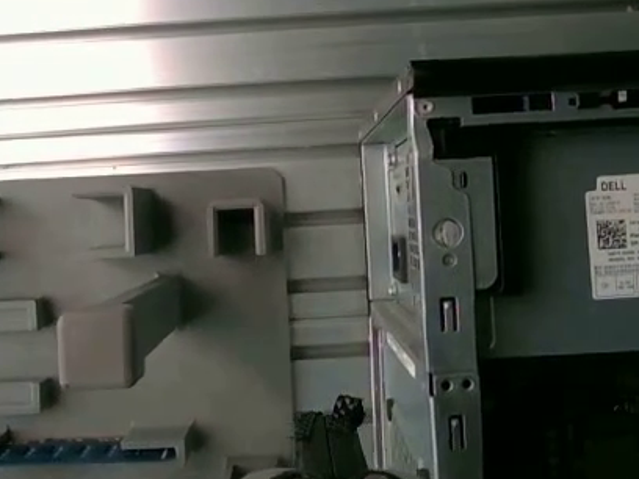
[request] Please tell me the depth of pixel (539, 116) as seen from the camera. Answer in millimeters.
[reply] 207 mm
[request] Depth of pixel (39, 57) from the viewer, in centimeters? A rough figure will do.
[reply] 36 cm
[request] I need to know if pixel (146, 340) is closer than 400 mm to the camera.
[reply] yes
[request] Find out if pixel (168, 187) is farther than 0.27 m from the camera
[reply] yes
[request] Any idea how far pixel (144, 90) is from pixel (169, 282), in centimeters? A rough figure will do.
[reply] 12 cm
